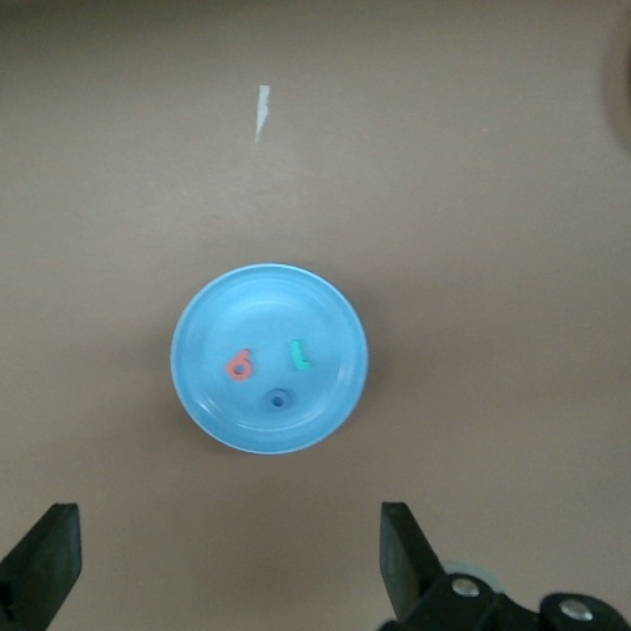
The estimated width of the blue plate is 19.8 cm.
